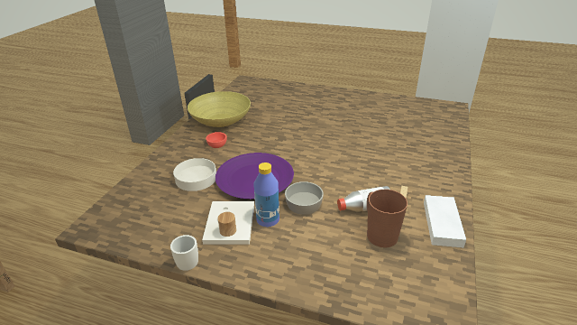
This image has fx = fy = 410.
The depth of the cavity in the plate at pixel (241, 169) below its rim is 1.5 cm.
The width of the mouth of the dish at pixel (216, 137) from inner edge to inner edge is 6.0 cm.
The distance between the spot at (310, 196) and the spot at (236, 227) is 22.6 cm.
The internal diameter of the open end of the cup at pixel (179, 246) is 4.9 cm.
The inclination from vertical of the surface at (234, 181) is 87 degrees.
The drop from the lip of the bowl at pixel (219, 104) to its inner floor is 6.2 cm.
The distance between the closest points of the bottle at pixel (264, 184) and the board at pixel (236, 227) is 1.0 cm.
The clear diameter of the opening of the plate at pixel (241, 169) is 21.8 cm.
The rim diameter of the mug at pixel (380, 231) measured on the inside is 8.3 cm.
